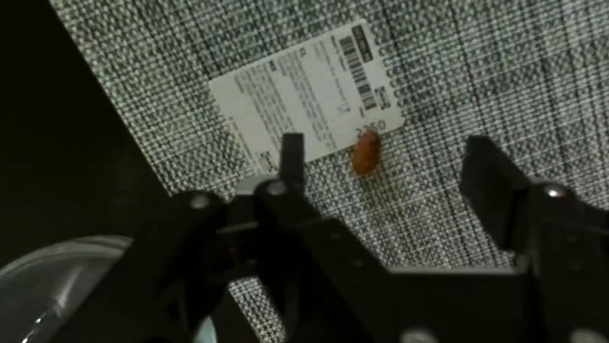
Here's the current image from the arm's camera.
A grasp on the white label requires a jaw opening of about 63 mm.
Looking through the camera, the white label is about 178 mm away.
